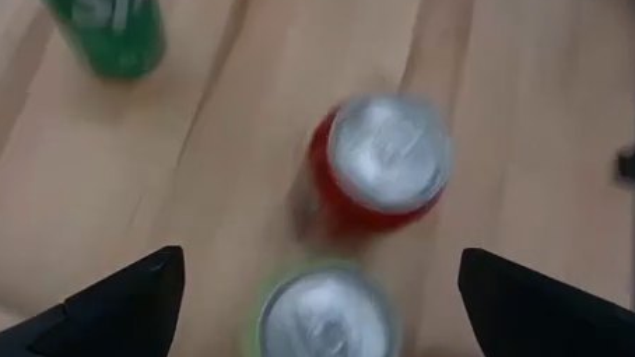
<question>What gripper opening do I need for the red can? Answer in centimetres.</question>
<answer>6.5</answer>
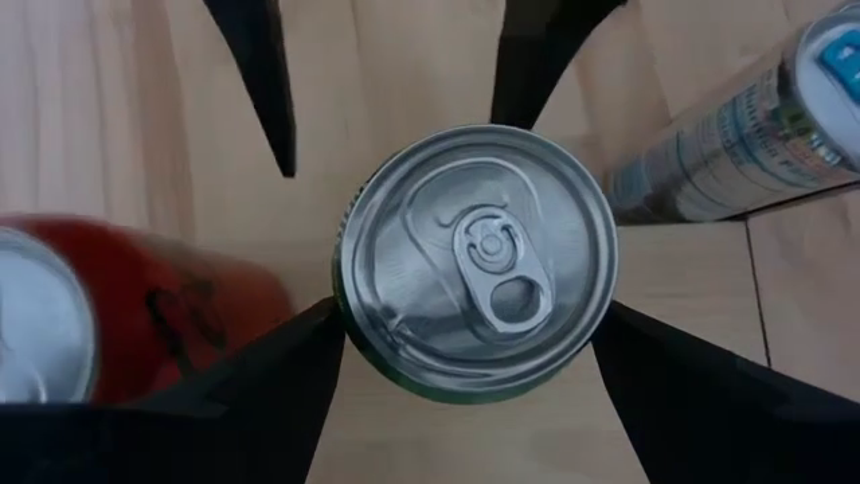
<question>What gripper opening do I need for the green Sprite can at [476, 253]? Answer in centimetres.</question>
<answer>6.1</answer>
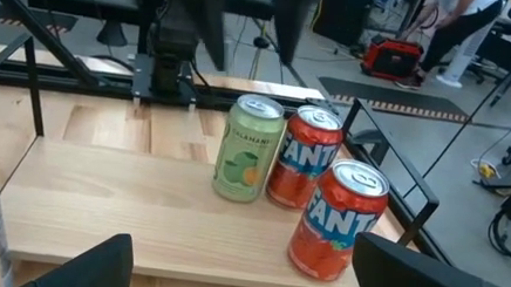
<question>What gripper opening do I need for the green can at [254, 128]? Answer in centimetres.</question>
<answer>6.2</answer>
